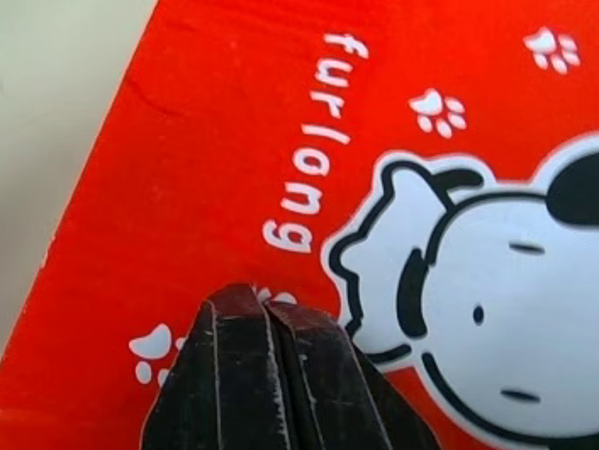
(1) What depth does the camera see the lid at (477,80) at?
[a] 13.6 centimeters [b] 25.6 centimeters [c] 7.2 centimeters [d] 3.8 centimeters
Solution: a
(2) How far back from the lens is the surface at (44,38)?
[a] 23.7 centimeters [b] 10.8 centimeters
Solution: a
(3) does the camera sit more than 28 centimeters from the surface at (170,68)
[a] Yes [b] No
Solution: b
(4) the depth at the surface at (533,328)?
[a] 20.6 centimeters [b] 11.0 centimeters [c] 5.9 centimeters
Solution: b
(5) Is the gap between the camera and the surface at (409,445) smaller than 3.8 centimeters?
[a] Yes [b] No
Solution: b
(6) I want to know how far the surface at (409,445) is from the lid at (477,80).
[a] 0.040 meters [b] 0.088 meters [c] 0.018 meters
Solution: b
